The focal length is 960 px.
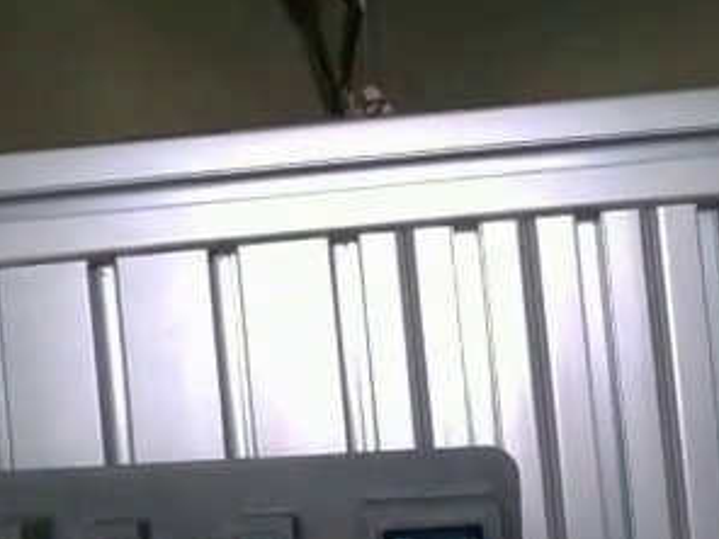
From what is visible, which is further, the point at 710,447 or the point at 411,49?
the point at 411,49

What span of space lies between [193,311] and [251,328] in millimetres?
20

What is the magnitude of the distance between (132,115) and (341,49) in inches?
25.42

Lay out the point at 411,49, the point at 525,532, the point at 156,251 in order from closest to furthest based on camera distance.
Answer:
the point at 525,532, the point at 156,251, the point at 411,49

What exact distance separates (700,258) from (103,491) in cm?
20.5

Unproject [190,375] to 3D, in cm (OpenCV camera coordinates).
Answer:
(-5.4, 3.4, 30.8)

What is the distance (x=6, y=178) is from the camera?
321 millimetres

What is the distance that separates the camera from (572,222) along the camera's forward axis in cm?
31.1

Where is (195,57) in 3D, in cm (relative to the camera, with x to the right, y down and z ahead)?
(-19.3, -24.9, 119.2)

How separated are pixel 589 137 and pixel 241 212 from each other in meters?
0.115

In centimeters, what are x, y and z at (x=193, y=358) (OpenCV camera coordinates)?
(-5.3, 2.9, 30.9)

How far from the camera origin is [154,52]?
1196 millimetres

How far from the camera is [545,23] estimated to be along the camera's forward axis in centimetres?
115.7

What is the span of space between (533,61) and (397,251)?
890 mm

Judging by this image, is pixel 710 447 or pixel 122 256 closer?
pixel 710 447

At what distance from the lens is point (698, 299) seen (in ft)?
0.998

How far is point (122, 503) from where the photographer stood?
29.9 centimetres

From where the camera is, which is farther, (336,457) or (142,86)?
(142,86)

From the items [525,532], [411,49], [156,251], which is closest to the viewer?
[525,532]

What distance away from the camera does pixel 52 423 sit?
30.8 cm

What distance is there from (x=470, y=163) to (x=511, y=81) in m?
0.860

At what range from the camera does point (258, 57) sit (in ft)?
3.896

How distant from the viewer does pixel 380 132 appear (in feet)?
1.042
